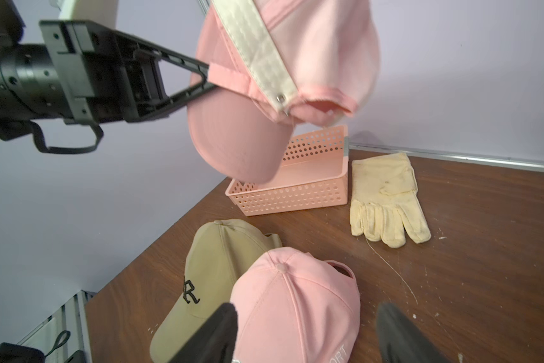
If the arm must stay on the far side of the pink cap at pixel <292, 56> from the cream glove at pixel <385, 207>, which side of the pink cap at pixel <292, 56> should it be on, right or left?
left
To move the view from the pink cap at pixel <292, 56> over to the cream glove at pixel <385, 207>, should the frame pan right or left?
right
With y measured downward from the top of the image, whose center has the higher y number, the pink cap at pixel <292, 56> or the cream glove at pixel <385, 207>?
the cream glove
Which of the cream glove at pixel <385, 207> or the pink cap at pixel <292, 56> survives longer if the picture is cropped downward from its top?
the cream glove
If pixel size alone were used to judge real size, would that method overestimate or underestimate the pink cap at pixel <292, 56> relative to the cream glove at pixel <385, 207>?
overestimate
